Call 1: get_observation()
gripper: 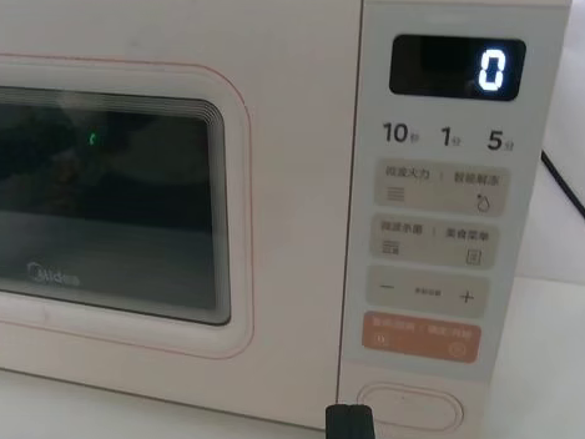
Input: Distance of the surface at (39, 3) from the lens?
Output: 9.2 in.
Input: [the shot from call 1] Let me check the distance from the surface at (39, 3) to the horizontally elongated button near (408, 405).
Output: 10.4 in.
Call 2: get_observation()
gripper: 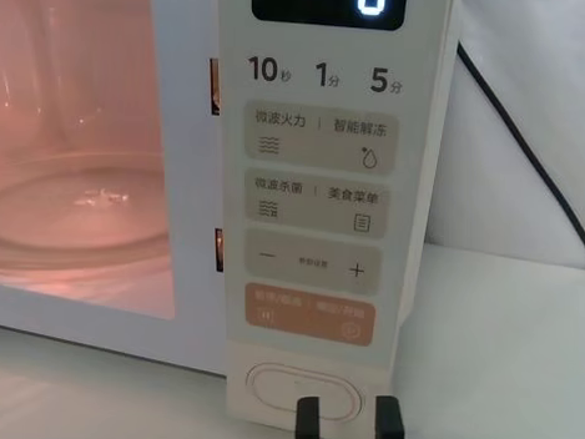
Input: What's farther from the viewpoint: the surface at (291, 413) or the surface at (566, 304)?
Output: The surface at (566, 304).
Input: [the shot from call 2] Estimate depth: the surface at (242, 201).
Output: 7.9 in.
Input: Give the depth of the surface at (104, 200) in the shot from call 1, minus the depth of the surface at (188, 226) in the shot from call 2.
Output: 2.2 in.
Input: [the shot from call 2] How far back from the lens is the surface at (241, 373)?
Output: 9.3 in.
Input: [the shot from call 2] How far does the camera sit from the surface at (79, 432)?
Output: 10.2 in.
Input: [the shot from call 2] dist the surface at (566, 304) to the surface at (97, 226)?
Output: 14.8 in.
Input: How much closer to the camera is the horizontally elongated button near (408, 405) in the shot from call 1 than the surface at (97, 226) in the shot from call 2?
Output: 4.8 in.
